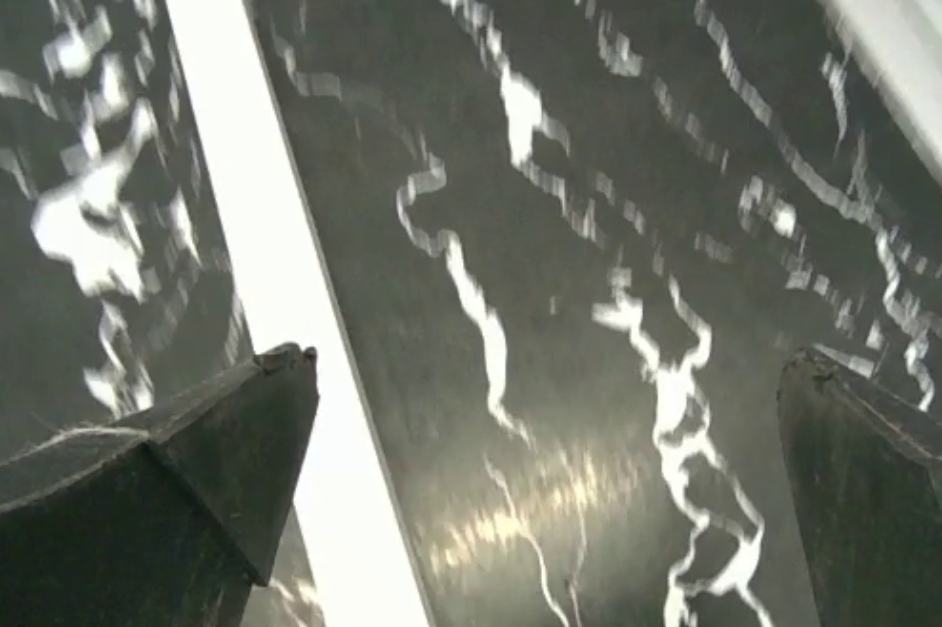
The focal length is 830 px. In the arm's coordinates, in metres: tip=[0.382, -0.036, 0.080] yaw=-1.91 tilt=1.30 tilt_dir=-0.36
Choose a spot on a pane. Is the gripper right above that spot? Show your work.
Pane: pixel (6, 302)
Where the gripper would land: (537, 449)
Offset right in the image ≈ -0.142 m
Offset up in the image ≈ 0.038 m
Image right, in the arm's axes = (cos(yaw), sin(yaw)) = (cos(-1.91), sin(-1.91)) = (-0.333, -0.943)
Image up, in the arm's axes = (-sin(yaw), cos(yaw)) = (0.943, -0.333)
Move = offset right · image right + offset up · image up = -0.142 · (-0.333, -0.943) + 0.038 · (0.943, -0.333) = (0.083, 0.121) m
Goal = tip + move = (0.382, -0.036) + (0.083, 0.121) = (0.465, 0.085) m
Length of the move = √(0.083² + 0.121²) = 0.147 m
Lined up (within 0.02 m)? 0.147 ≥ 0.02, so no
